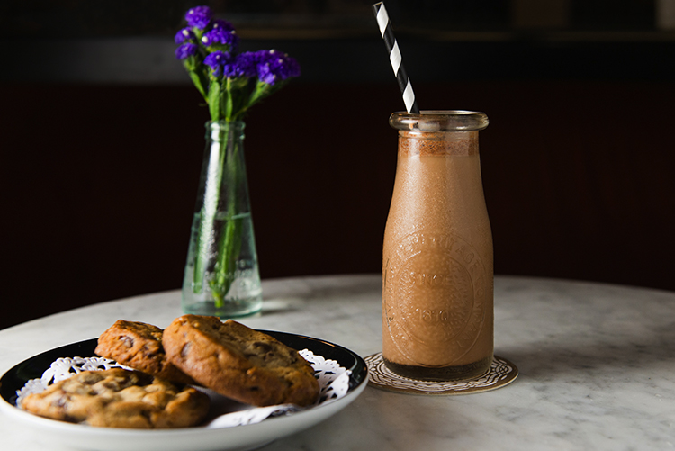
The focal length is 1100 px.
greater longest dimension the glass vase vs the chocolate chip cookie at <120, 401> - The glass vase.
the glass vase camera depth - 862 millimetres.
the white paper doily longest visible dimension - 172 millimetres.
